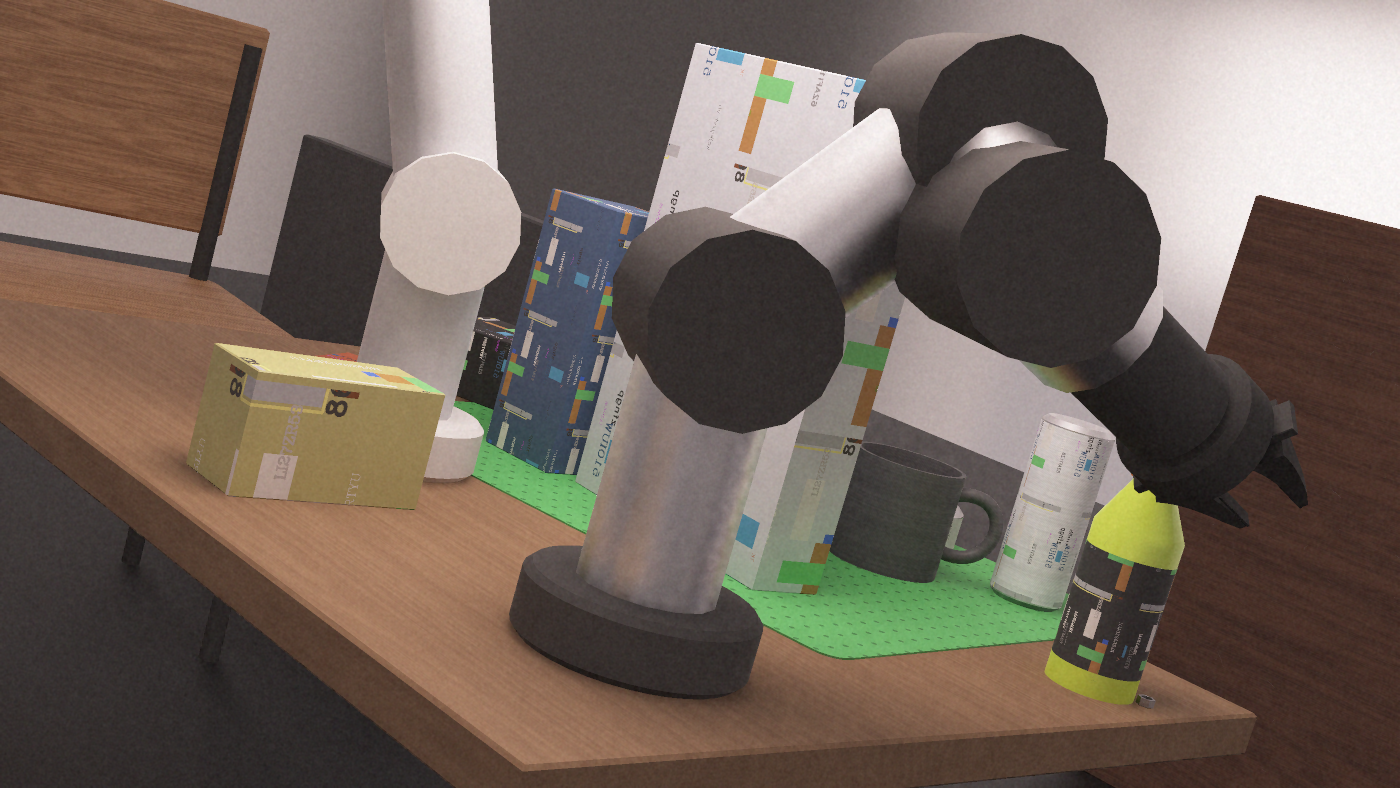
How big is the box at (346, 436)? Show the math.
Physical size ≈ 13.3 cm
Opposite edges: (197, 416), (430, 448)
Apparent size = √((430 − 197)² + (448 − 416)²) = 235 px
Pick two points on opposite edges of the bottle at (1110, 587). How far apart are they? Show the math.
Physical size ≈ 5.5 cm
Opposite edges: (1075, 576), (1164, 606)
Apparent size = √((1164 − 1075)² + (606 − 576)²) = 94 px
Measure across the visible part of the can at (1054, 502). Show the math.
Physical size ≈ 13.7 cm
Opposite edges: (1022, 606), (1080, 420)
Apparent size = √((1080 − 1022)² + (606 − 420)²) = 195 px
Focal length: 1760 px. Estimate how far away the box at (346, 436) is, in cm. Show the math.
Distance = focal length × physical size ÷ apparent size = 1760 × 13.3 ÷ 235 = 99.6 cm
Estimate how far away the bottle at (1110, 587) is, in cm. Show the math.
Distance = focal length × physical size ÷ apparent size = 1760 × 5.5 ÷ 94 = 103.0 cm
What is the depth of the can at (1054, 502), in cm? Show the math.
Distance = focal length × physical size ÷ apparent size = 1760 × 13.7 ÷ 195 = 123.7 cm
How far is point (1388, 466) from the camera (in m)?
2.715
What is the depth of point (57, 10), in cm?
245.4
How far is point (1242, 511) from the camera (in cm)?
95.1
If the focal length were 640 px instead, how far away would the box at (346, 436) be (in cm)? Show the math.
Distance = focal length × physical size ÷ apparent size = 640 × 13.3 ÷ 235 = 36.2 cm
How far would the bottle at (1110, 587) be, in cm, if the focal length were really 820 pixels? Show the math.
Distance = focal length × physical size ÷ apparent size = 820 × 5.5 ÷ 94 = 48.0 cm
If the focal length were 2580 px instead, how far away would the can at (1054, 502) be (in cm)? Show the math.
Distance = focal length × physical size ÷ apparent size = 2580 × 13.7 ÷ 195 = 181.3 cm
